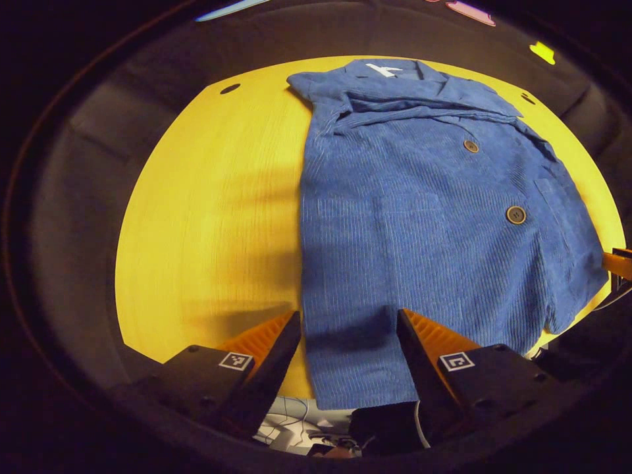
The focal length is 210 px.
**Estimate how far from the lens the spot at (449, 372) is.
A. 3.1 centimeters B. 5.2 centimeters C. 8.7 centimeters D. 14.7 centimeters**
B

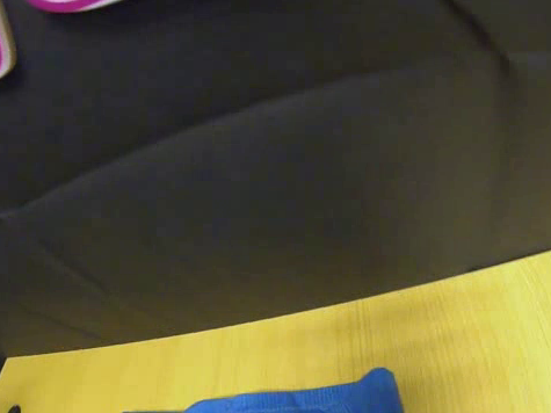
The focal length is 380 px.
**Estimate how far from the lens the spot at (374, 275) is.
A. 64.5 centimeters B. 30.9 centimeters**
B

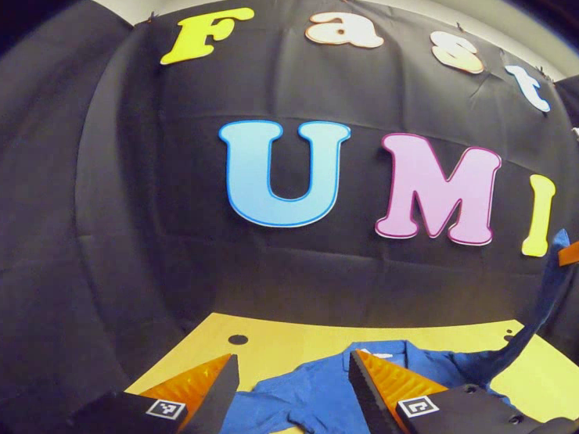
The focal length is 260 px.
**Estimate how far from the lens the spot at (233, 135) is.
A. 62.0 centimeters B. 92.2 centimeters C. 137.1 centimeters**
A

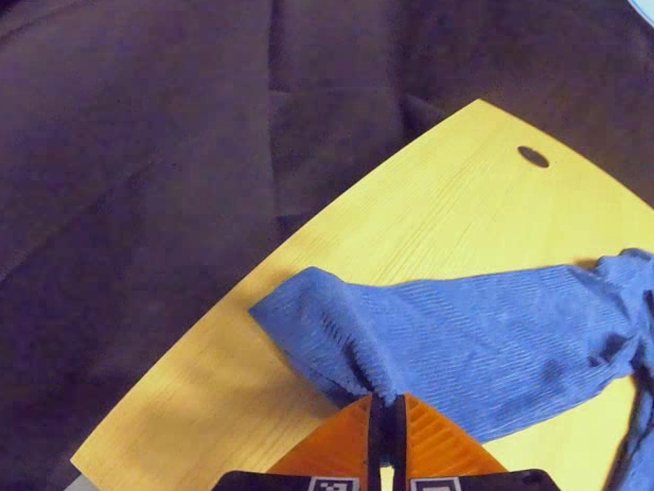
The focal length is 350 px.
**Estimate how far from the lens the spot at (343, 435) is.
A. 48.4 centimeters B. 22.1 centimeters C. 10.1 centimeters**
C

